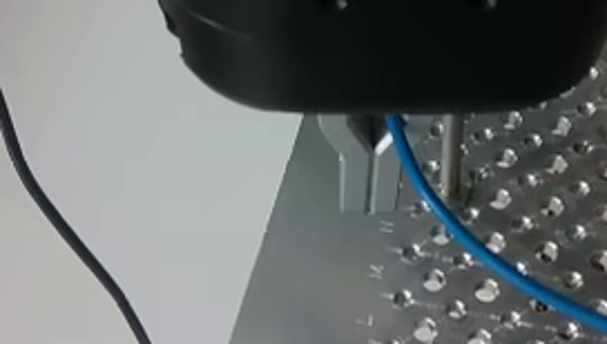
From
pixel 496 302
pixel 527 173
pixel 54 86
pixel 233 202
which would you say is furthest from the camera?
pixel 54 86

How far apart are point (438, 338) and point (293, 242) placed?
0.229ft

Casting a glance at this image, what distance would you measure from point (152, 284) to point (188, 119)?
0.083 metres

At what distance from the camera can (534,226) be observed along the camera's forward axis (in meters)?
0.266

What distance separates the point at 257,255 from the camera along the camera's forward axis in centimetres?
27.9

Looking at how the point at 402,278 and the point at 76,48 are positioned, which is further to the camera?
the point at 76,48

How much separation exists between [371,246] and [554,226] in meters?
0.072

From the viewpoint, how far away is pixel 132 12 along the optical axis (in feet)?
1.215

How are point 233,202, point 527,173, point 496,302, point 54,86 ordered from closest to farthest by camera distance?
point 496,302 < point 527,173 < point 233,202 < point 54,86

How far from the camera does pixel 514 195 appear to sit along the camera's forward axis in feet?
0.900

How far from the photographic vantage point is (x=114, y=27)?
36.6cm

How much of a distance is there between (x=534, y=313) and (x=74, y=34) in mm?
272

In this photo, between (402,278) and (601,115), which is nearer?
(402,278)

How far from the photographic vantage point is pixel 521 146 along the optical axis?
286mm

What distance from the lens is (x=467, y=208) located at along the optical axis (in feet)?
0.903

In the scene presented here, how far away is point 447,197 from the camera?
0.903ft

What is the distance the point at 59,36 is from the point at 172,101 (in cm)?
8.7

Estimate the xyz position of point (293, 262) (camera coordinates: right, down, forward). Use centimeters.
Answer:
(-0.4, 3.7, 27.6)

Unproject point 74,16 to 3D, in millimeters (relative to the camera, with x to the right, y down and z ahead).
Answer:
(-126, -85, 376)

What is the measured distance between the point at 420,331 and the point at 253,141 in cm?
11.6

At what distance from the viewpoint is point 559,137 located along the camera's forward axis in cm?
28.5

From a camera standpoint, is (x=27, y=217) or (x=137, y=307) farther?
(x=27, y=217)

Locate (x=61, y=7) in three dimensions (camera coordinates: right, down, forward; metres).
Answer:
(-0.135, -0.092, 0.382)
